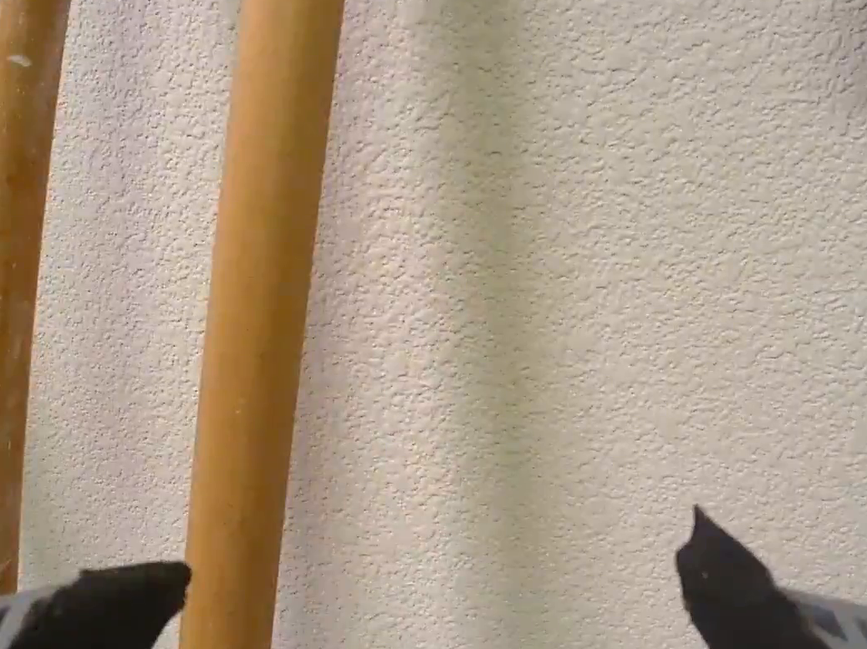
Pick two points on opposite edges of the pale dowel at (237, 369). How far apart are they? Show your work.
Physical span ~ 3.0 cm
Edge pixels: (202, 365), (299, 376)
Span in pixels = sqrt((299 - 202)**2 + (376 - 365)**2) = 98 px
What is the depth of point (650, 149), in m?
0.276
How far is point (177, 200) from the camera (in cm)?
34.1
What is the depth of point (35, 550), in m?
0.439
